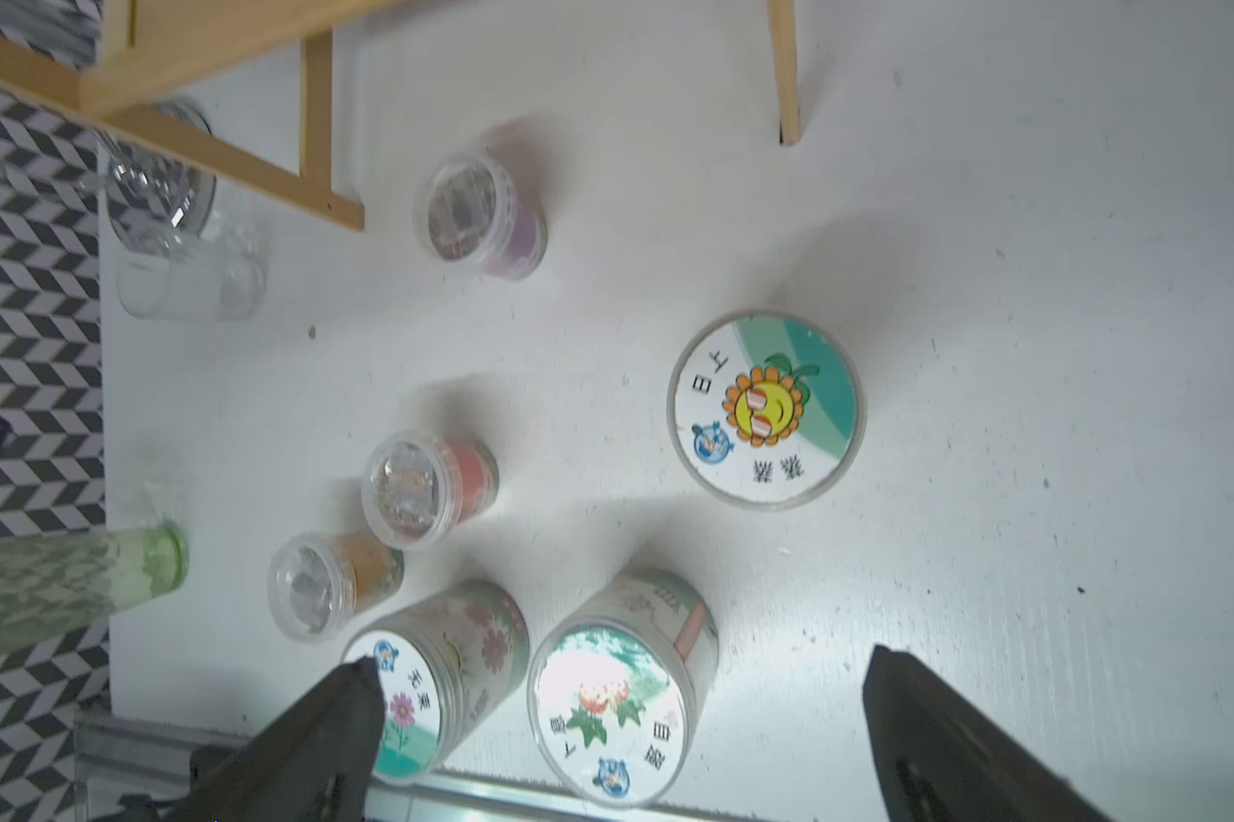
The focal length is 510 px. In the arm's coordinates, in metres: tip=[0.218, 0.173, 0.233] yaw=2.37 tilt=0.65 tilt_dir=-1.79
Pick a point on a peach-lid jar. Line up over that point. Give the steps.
Peach-lid jar: pixel (612, 687)
Where the gripper would land: (729, 508)
Offset right in the image ≈ -0.045 m
Offset up in the image ≈ -0.069 m
Image right, in the arm's axes = (cos(yaw), sin(yaw)) = (cos(2.37), sin(2.37)) = (-0.717, 0.697)
Image up, in the arm's axes = (-sin(yaw), cos(yaw)) = (-0.697, -0.717)
Move = offset right × image right + offset up × image up = -0.045 × (-0.717, 0.697) + (-0.069) × (-0.697, -0.717) = (0.080, 0.018) m
Goal = tip + move = (0.218, 0.173) + (0.080, 0.018) = (0.298, 0.191) m
Distance to move = √(0.080² + 0.018²) = 0.082 m
Lined up before the move (within 0.02 m)? 0.082 ≥ 0.02, so no
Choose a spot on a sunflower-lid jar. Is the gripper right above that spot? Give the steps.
Sunflower-lid jar: pixel (765, 405)
Where the gripper would land: (729, 508)
Offset right in the image ≈ 0.025 m
Offset up in the image ≈ 0.052 m
Image right, in the arm's axes = (cos(yaw), sin(yaw)) = (cos(2.37), sin(2.37)) = (-0.717, 0.697)
Image up, in the arm's axes = (-sin(yaw), cos(yaw)) = (-0.697, -0.717)
Move = offset right × image right + offset up × image up = 0.025 × (-0.717, 0.697) + 0.052 × (-0.697, -0.717) = (-0.054, -0.020) m
Goal = tip + move = (0.218, 0.173) + (-0.054, -0.020) = (0.164, 0.153) m
Distance to move = √((-0.054)² + (-0.020)²) = 0.058 m
Lined up (within 0.02 m)? 0.058 ≥ 0.02, so no
